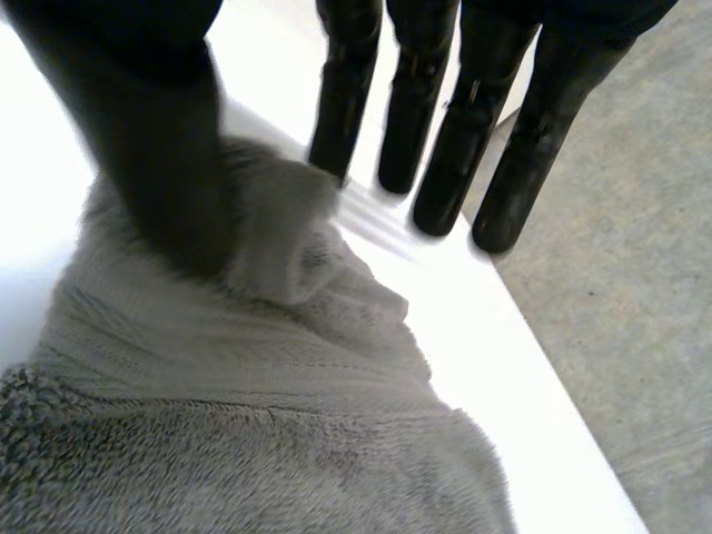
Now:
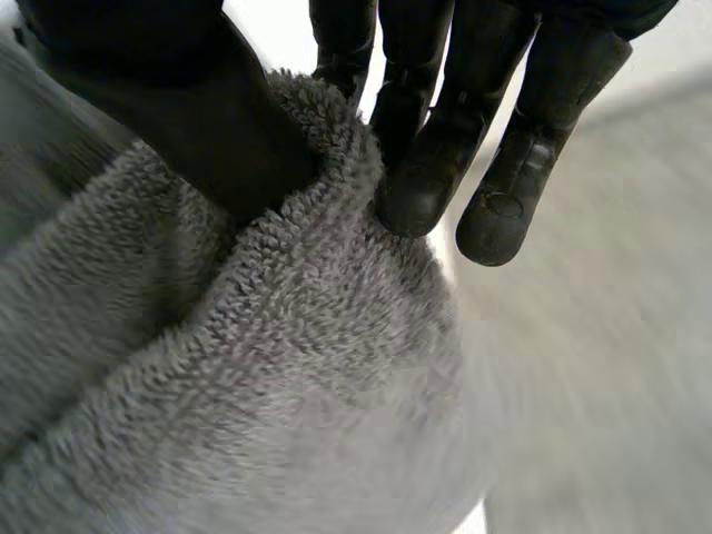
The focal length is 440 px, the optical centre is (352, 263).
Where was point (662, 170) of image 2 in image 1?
[676, 95]
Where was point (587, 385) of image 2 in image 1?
[696, 340]
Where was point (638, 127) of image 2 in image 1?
[630, 64]
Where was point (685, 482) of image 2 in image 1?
out of view
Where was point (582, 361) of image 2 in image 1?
[678, 316]
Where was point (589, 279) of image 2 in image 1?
[647, 230]
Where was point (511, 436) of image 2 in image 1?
[634, 423]
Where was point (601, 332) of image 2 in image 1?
[685, 278]
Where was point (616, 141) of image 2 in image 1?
[615, 85]
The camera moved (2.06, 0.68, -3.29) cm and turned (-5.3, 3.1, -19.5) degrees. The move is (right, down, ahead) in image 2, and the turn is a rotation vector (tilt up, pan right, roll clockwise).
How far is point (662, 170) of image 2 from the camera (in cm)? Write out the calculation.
Same point in image 1: (676, 95)
Lens distortion: small
With the camera's turn undone = (676, 95) rotated by (5.3, -3.1, 19.5) degrees = (692, 170)
Parallax in x = 692 - 662 = 30 px
Pixels from centre = 692 - 352 = 340 px
Depth = (focal length × move right - pixels from centre × move ahead) / parallax = (440 × 2.06 - 340 × (-3.29)) / 30 = (906.4 - (-1118.6)) / 30 = 2025 / 30 = 67.5 cm
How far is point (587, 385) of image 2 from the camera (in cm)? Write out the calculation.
Same point in image 1: (696, 340)
Lens distortion: small
With the camera's turn undone = (696, 340) rotated by (5.3, -3.1, 19.5) degrees = (617, 397)
Parallax in x = 617 - 587 = 30 px
Pixels from centre = 617 - 352 = 265 px
Depth = (focal length × move right - pixels from centre × move ahead) / parallax = (440 × 2.06 - 265 × (-3.29)) / 30 = (906.4 - (-871.85)) / 30 = 1778.25 / 30 = 59.3 cm
